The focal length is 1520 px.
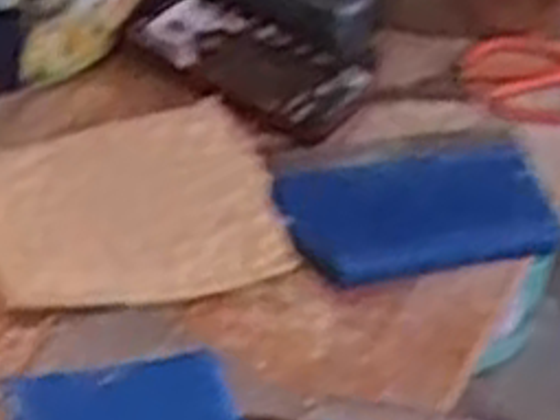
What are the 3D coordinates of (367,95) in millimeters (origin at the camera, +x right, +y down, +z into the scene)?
(56, -72, 960)

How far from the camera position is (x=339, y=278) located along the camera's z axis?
808mm

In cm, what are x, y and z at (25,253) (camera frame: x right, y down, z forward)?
(-13.5, 2.3, 80.2)

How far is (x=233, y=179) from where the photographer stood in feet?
2.843

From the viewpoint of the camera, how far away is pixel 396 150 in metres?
0.907

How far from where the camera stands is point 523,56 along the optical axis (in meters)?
1.000

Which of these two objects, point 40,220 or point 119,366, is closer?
point 119,366

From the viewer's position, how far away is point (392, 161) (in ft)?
2.919

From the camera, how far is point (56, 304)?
30.16 inches

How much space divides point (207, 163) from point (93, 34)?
0.468 ft

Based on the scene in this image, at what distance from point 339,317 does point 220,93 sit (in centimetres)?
20.2

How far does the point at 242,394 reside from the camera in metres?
0.720

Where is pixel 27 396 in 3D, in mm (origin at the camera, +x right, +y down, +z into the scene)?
(-117, 86, 707)

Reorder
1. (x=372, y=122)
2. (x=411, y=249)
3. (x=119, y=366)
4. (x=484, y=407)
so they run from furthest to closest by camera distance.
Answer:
(x=484, y=407)
(x=372, y=122)
(x=411, y=249)
(x=119, y=366)

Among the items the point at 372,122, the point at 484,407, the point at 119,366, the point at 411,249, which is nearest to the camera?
the point at 119,366

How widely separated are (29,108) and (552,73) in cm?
34.0

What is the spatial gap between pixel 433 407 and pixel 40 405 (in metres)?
0.181

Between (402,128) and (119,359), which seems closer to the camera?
(119,359)

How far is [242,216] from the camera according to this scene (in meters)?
0.835

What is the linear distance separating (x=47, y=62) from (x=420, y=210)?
0.880 feet

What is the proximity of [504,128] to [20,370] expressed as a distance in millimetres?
360

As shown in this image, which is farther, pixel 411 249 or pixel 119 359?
pixel 411 249

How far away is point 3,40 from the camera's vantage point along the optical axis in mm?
913
